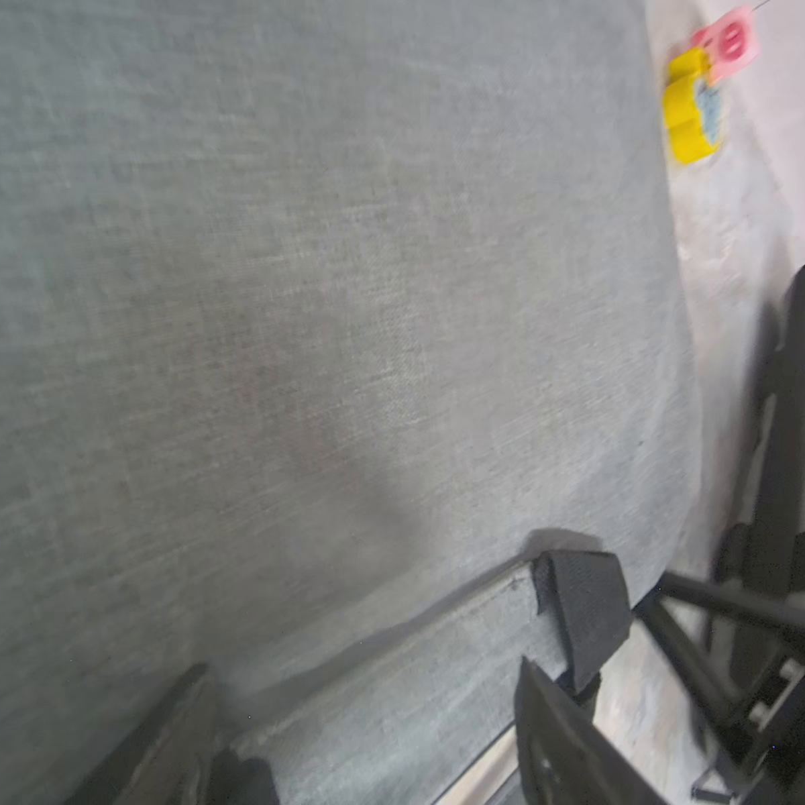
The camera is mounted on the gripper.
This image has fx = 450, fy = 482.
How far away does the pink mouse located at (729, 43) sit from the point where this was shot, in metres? 0.264
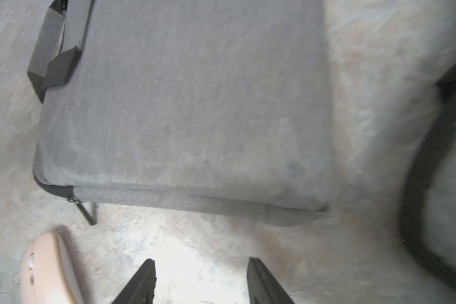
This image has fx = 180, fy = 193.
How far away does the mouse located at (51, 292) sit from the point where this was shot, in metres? 0.171
